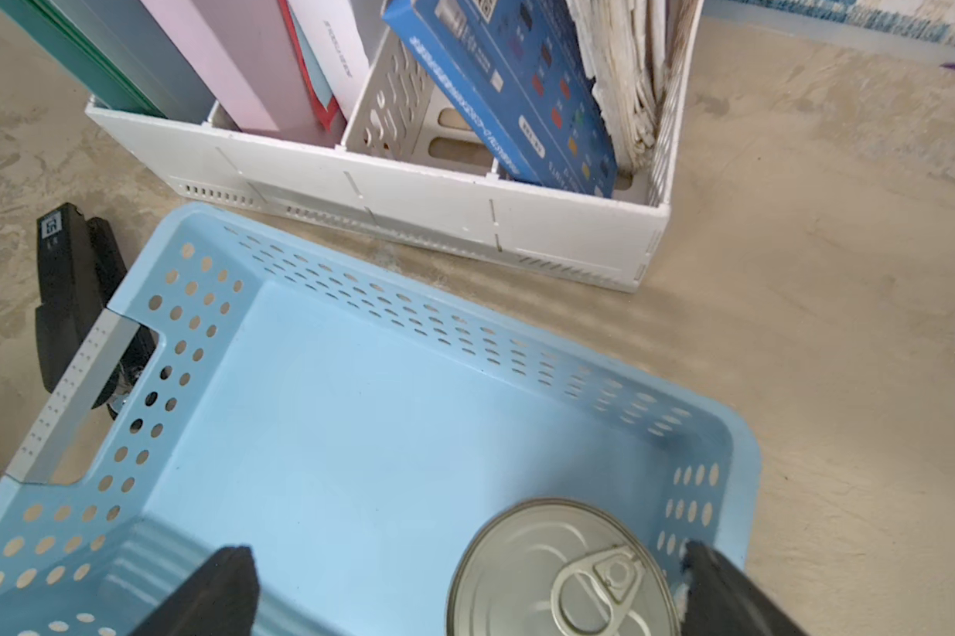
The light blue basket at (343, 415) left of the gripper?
Yes.
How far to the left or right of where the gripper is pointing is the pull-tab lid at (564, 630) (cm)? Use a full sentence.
The left/right gap between the gripper fingers and the pull-tab lid at (564, 630) measures 3.1 centimetres right.
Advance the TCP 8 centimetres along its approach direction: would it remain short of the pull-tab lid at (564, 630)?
No.
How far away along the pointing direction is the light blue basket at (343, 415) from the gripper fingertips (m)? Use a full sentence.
The gripper's remaining advance to be level with the light blue basket at (343, 415) is 0.184 metres.
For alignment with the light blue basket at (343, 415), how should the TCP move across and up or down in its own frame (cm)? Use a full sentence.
It's 7.6 centimetres left and 11.6 centimetres down in the gripper's frame.
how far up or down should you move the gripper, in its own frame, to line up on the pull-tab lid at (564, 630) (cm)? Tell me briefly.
Go 8.1 centimetres down.
